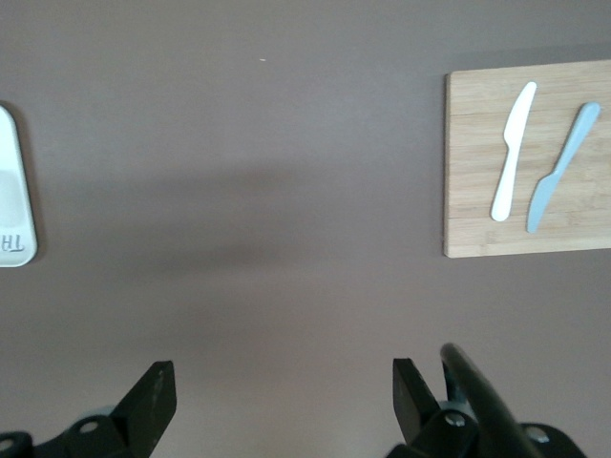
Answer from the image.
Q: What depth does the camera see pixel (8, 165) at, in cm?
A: 48.3
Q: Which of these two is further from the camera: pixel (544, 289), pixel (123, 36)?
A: pixel (544, 289)
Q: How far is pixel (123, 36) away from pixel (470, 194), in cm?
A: 48.1
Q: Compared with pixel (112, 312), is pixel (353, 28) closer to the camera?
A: yep
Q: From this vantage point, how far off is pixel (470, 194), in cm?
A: 48.6
